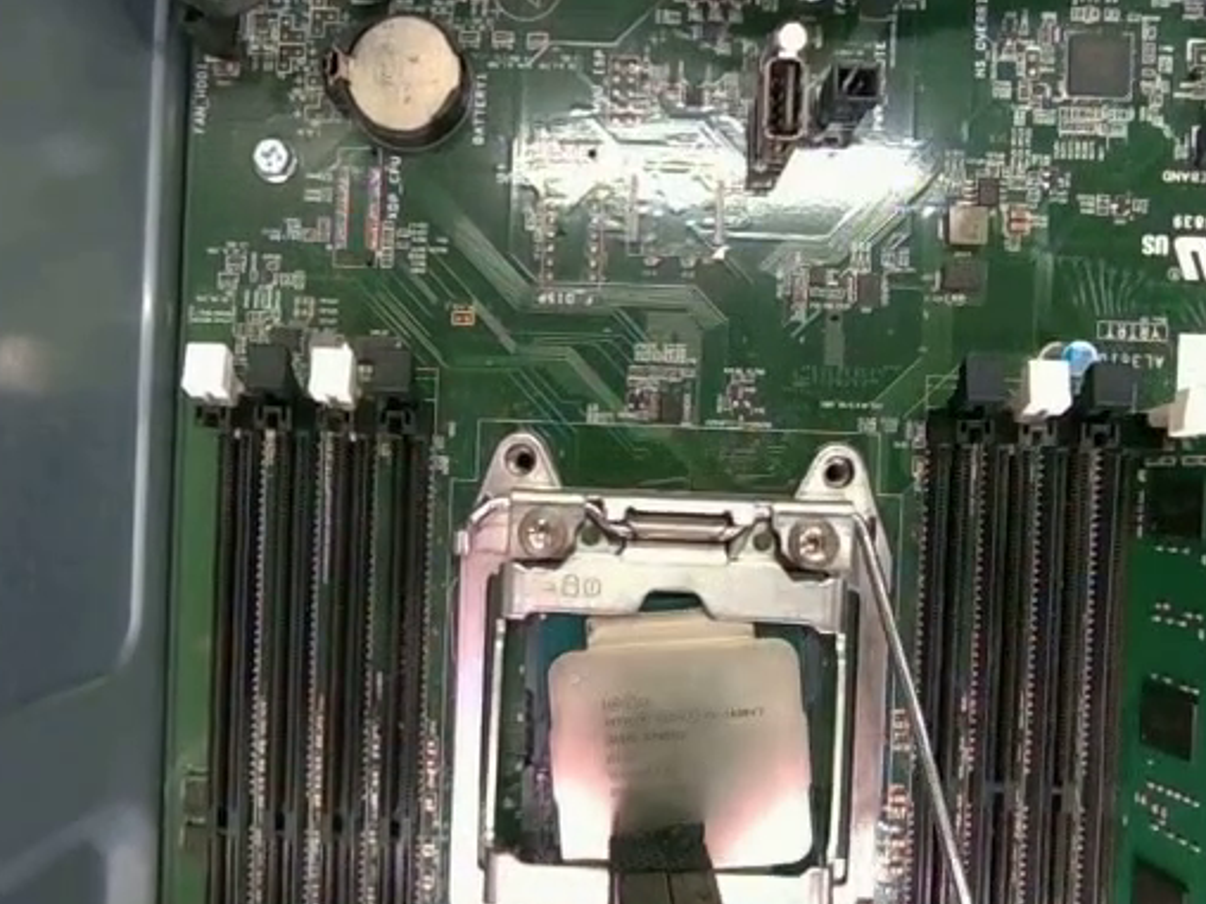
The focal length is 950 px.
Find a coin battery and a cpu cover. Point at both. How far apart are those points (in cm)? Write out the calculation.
Coin battery: pixel (400, 77), depth ≈ 16.2 cm
Cpu cover: pixel (480, 727), depth ≈ 16.6 cm
Offset across the image ≈ 11.4 cm
Depth offset = 16.6 - 16.2 = 0.4 cm
Total distance = √(offset across the image² + depth offset²) = √(11.4² + 0.4²) = 11.4 cm
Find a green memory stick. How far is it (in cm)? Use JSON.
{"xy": [1169, 727], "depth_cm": 14.8}
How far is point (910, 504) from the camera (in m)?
0.17
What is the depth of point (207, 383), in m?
0.15
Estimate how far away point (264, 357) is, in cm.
14.9
